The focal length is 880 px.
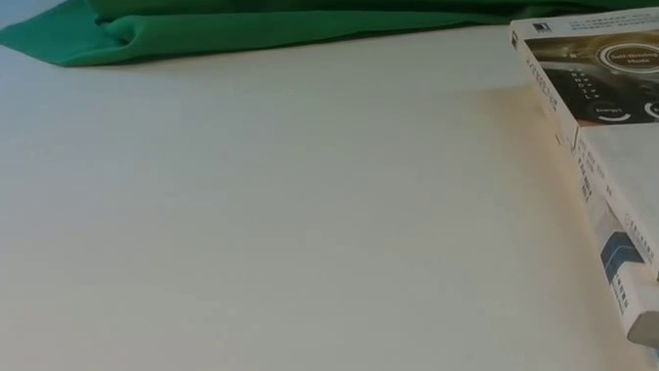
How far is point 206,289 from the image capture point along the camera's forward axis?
0.35m

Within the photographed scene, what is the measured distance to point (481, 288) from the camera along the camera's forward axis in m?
0.34

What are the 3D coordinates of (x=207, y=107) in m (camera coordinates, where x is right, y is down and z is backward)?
(-0.068, -0.043, -0.495)

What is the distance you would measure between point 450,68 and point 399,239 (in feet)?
0.58

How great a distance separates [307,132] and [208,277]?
0.13m

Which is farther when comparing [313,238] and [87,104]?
[87,104]

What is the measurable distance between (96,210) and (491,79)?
233 millimetres

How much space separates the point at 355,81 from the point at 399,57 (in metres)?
0.04

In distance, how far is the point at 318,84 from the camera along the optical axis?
0.51 m

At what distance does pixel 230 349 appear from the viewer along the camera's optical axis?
32.4 cm

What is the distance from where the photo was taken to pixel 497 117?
0.47m

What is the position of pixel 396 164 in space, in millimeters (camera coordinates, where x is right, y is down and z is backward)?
(33, -10, -430)

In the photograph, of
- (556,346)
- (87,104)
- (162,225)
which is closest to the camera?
(556,346)

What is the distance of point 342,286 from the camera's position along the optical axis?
1.152 ft

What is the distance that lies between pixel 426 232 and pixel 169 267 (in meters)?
0.11

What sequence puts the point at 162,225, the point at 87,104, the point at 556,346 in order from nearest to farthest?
the point at 556,346
the point at 162,225
the point at 87,104

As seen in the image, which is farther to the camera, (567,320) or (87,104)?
(87,104)

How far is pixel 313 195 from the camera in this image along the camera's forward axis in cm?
41.1

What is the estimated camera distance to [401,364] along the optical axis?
0.31 metres

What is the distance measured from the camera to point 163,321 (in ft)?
1.11

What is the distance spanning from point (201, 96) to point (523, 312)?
25.0 cm

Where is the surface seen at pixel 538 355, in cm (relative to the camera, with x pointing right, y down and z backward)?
(7.4, 6.1, -31.0)

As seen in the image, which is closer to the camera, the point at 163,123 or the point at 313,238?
the point at 313,238
